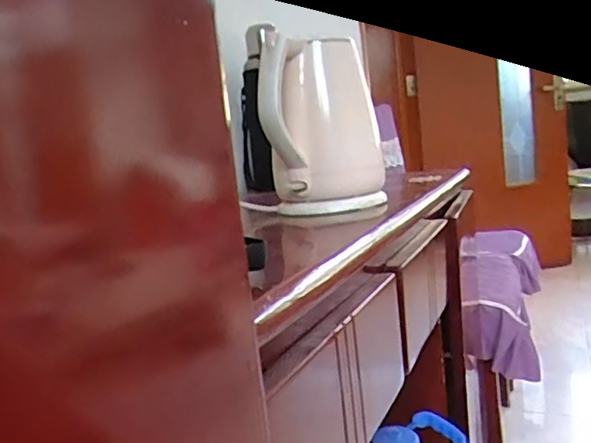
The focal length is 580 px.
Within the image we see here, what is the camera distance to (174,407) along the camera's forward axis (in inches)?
50.36

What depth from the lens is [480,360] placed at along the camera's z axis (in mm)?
1282

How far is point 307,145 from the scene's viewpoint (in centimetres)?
75.3

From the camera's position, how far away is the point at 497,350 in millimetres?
1234

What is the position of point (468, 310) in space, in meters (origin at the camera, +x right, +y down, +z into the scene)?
(0.362, 0.187, 1.207)

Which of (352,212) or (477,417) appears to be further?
(477,417)

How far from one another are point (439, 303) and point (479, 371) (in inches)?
19.52

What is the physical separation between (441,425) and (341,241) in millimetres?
264

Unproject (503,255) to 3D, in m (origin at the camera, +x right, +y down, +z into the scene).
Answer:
(0.546, 0.090, 1.515)

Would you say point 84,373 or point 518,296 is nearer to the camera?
point 84,373

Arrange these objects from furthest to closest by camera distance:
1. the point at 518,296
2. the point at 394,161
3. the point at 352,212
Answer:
the point at 394,161 > the point at 518,296 > the point at 352,212

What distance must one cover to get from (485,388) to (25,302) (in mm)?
1470

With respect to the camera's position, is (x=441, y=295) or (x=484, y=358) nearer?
(x=441, y=295)

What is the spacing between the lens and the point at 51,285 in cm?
190.2

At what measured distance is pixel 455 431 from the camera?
27.71 inches

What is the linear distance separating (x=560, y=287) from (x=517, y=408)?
1.028 metres

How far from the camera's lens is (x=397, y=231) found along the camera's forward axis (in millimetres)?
702

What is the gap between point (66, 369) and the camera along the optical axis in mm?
1342

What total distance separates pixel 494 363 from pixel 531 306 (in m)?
0.789

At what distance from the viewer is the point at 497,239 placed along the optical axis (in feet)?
5.317

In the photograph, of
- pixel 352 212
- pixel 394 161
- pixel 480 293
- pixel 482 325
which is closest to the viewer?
pixel 352 212

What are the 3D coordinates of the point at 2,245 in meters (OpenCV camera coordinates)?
(-0.955, 0.077, 1.881)

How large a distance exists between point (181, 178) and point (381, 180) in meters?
1.449
